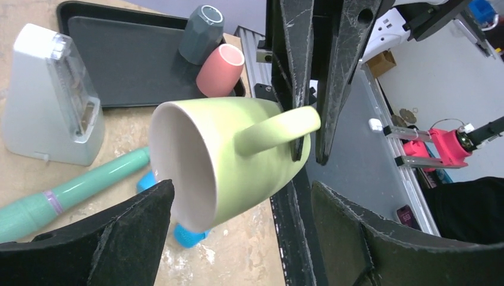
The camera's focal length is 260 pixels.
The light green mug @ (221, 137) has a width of 6.8 cm.
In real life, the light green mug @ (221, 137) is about 11.1 cm long.
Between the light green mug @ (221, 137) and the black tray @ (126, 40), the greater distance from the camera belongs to the black tray.
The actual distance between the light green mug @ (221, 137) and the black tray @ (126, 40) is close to 52.0 cm.
